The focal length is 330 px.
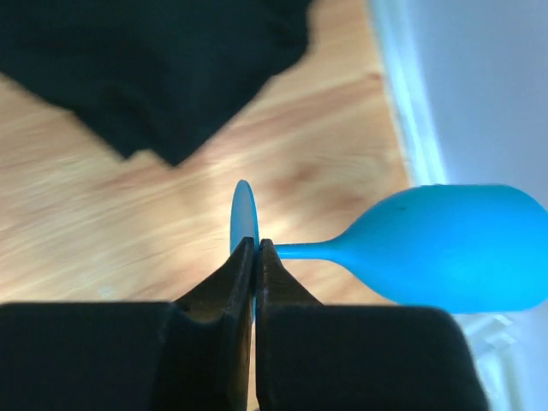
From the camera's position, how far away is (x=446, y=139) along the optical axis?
328 mm

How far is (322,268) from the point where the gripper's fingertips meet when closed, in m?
0.185

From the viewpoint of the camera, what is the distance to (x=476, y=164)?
1.021ft

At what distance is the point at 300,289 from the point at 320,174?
0.715 ft

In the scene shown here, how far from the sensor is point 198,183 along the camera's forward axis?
0.885 feet

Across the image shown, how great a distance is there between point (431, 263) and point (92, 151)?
0.233m

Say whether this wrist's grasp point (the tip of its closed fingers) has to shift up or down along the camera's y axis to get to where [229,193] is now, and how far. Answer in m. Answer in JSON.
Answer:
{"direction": "up", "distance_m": 0.027}

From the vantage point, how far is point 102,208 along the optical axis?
9.95 inches

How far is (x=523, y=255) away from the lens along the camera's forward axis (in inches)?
5.52

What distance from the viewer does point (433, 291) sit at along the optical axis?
0.478 feet

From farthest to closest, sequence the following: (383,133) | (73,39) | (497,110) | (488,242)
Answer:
(383,133)
(497,110)
(73,39)
(488,242)

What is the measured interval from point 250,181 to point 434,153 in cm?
19.4

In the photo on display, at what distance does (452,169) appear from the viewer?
1.115 feet

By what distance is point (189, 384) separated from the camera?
4.4 cm

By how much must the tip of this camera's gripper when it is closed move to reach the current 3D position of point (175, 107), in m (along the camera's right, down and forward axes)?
(-0.060, -0.086, 0.082)

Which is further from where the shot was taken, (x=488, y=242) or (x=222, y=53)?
(x=222, y=53)

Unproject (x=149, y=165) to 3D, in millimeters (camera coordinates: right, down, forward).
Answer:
(-94, -29, 256)

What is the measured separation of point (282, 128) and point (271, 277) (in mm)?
202

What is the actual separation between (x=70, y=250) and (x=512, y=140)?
36.0cm

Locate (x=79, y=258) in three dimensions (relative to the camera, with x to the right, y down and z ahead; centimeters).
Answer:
(-14.8, 4.2, 25.5)

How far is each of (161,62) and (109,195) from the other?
0.349ft

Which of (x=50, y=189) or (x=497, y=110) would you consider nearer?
(x=50, y=189)

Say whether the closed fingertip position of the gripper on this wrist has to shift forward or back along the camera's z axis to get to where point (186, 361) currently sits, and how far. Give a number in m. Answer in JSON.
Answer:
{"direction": "back", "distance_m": 0.107}

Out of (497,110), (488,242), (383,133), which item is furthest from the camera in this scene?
(383,133)

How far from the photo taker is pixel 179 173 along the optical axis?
0.264 meters

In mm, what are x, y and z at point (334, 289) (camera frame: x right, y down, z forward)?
(62, 85, 328)

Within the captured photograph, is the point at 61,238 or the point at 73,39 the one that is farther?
the point at 61,238
